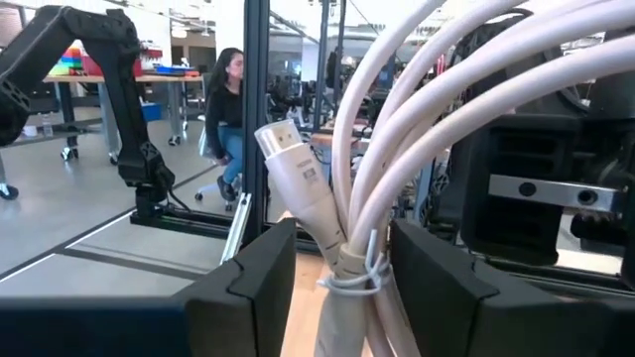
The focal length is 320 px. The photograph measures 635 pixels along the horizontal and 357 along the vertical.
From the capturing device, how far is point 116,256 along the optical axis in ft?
6.621

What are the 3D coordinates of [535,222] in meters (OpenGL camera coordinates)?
(0.096, -0.020, -0.140)

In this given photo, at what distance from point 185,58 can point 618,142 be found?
512.1cm

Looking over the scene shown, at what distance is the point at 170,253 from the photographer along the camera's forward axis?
2092 millimetres

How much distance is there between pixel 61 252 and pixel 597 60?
2.618 m

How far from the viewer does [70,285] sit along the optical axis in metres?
1.722

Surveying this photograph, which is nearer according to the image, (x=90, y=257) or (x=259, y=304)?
(x=259, y=304)

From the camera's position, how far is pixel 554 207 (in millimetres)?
137

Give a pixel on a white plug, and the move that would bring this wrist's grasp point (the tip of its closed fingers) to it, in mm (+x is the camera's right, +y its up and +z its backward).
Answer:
(293, 164), offset (-18, 23, 3)

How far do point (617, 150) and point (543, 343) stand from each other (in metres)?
0.134

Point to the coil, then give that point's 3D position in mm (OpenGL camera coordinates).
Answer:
[347, 268], at (10, -29, -103)

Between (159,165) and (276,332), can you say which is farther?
(159,165)

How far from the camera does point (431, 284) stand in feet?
0.256

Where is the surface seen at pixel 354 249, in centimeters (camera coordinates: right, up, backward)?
(1.2, -2.3, -10.3)

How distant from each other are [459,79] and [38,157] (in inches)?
203.58

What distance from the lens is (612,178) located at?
0.436 feet

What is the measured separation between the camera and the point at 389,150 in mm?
96

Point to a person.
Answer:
[226,110]

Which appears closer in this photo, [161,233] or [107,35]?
[107,35]

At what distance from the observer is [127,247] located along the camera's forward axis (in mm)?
2129
